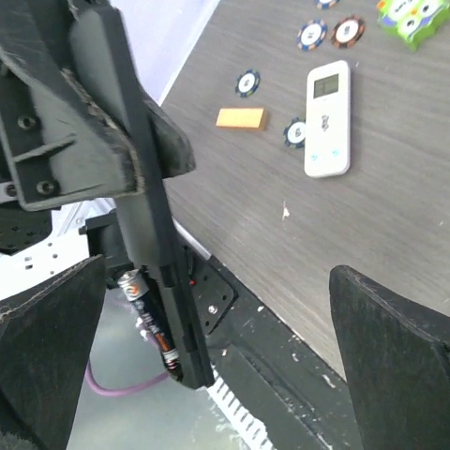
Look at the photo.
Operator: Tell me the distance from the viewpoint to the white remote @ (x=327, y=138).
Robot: I'd say 44.0 cm.
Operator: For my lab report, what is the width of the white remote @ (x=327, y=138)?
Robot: I'd say 5.0 cm.
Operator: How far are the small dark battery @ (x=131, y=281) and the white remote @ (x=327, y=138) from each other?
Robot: Straight line: 33.3 cm.
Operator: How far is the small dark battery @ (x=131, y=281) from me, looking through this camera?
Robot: Close to 16.8 cm.
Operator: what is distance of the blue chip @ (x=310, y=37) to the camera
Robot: Approximately 51.1 cm.
